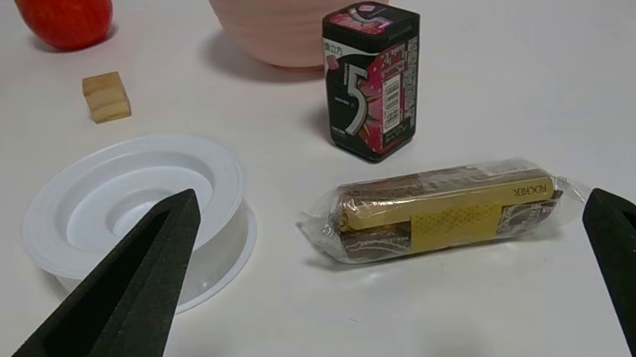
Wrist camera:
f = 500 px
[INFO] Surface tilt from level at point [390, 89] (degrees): 88°
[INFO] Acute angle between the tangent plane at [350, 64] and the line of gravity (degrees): 1°
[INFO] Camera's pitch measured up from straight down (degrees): 53°
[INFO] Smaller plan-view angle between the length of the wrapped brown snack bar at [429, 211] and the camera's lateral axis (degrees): 1°
